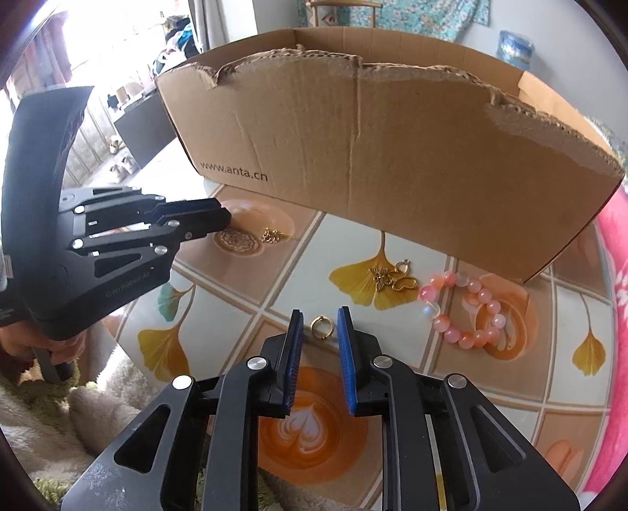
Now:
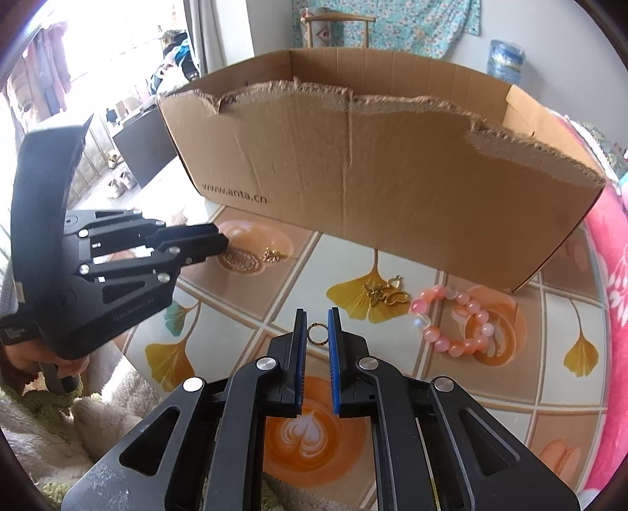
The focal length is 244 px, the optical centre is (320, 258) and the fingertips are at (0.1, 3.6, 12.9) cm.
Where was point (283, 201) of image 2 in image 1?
[285, 178]
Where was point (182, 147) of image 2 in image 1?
[180, 124]
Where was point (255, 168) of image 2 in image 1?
[255, 143]
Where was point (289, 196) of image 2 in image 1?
[291, 173]
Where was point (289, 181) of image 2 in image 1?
[292, 156]
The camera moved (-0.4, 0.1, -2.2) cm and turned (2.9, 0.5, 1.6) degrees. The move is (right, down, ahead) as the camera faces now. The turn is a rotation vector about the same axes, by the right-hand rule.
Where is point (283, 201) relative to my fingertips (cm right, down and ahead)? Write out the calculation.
Match in image 1: (285, 178)
Lens distortion: too large to triangulate
Estimated depth: about 17.2 cm
Right of the camera = (x - centre x) * depth / focal length = (283 - 320) * 17.2 / 244 = -2.6 cm
Down from the camera = (y - centre y) * depth / focal length = (201 - 258) * 17.2 / 244 = -4.0 cm
Offset = (right, down, depth) - fingertips = (-2.6, -4.0, 17.2) - (0.1, 3.6, 12.9) = (-2.7, -7.6, 4.3) cm
Between the fingers? no
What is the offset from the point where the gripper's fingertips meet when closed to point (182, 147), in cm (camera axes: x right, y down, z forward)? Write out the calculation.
Match in image 1: (180, 124)
Lens distortion: too large to triangulate
Estimated depth: about 15.9 cm
Right of the camera: about -11.2 cm
Down from the camera: about -9.0 cm
Offset = (right, down, depth) - fingertips = (-11.2, -9.0, 15.9) - (0.1, 3.6, 12.9) = (-11.3, -12.6, 3.0) cm
Between the fingers? no
